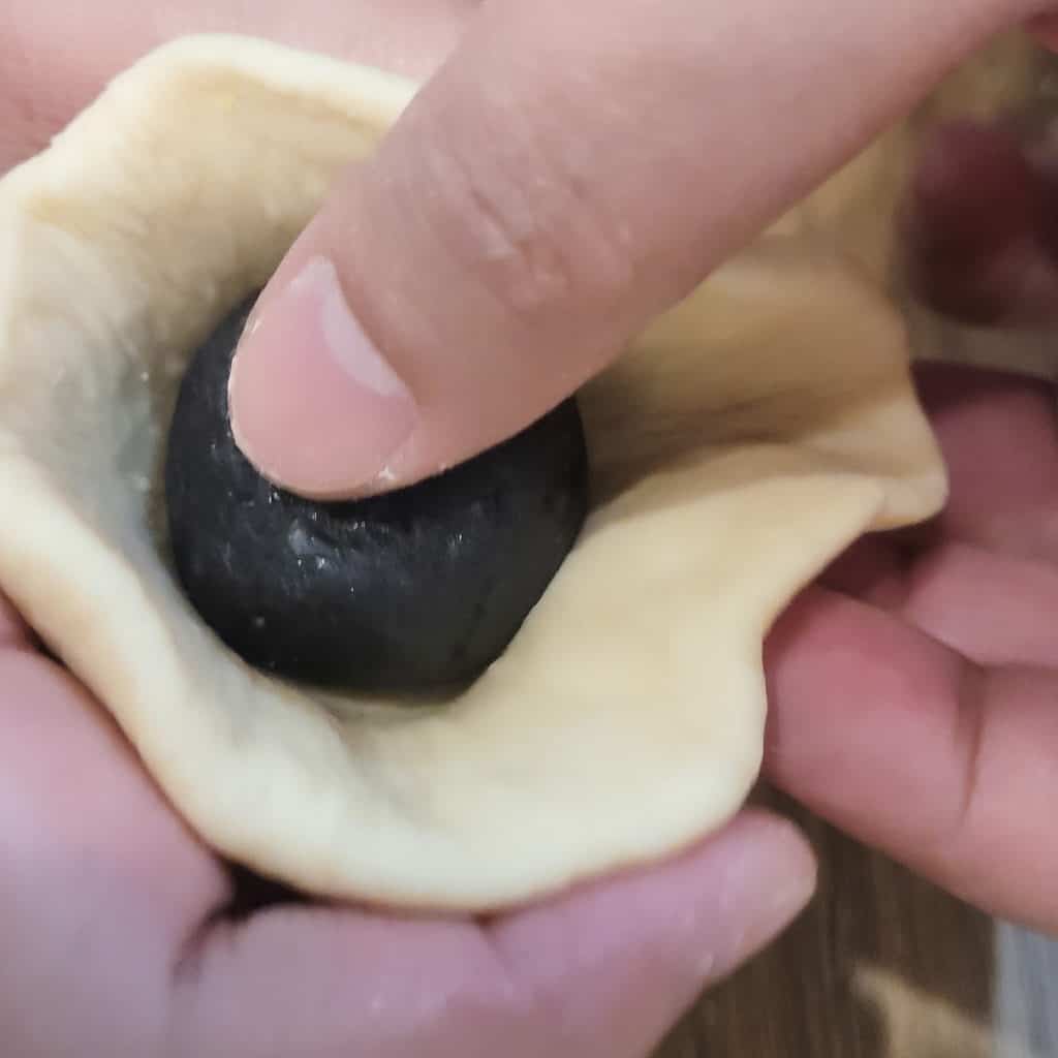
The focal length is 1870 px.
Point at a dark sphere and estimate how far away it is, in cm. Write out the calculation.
Location: (365, 552)
Edges: (172, 526), (556, 570)
Size in the image = sqrt((556 - 172)**2 + (570 - 526)**2) = 387 px
True size ~ 2.9 cm
Distance from the camera = focal length * true size / size in the image = 1870 * 2.9 / 387 = 14.0 cm
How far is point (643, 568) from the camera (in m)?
0.146
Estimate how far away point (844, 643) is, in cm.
15.4
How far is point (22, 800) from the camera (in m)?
0.120
